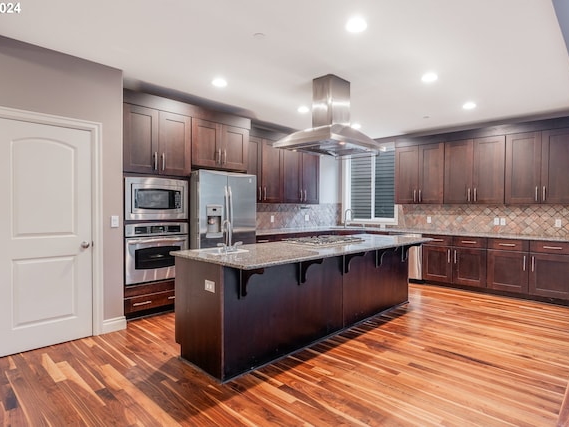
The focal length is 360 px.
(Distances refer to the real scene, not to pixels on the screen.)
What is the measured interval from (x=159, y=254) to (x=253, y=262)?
210 cm

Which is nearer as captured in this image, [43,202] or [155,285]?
[43,202]

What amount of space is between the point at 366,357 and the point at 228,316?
126 centimetres

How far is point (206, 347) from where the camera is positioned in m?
2.72

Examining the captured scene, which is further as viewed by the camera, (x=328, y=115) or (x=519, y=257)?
(x=519, y=257)

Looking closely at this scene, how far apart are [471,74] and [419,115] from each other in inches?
65.9

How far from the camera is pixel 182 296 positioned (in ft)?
9.74

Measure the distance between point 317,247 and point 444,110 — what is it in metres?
3.07

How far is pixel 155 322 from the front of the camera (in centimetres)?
398

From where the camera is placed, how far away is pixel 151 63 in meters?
3.49

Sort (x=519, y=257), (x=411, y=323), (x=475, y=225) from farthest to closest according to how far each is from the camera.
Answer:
(x=475, y=225)
(x=519, y=257)
(x=411, y=323)

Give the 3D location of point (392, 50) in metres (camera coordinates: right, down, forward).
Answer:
(0.94, -1.41, 3.08)

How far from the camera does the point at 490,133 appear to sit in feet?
17.6

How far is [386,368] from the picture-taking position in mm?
2805

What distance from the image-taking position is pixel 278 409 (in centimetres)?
225

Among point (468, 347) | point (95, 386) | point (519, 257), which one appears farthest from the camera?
point (519, 257)

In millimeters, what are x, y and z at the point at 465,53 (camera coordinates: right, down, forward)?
(1591, -1406, 3107)

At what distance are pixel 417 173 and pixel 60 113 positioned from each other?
522cm

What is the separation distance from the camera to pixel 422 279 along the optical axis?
5.85 meters

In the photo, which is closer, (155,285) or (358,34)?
(358,34)

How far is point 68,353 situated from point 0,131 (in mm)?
1944

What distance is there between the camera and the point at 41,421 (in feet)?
7.10

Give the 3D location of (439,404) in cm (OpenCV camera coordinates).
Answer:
(100, 124, 229)
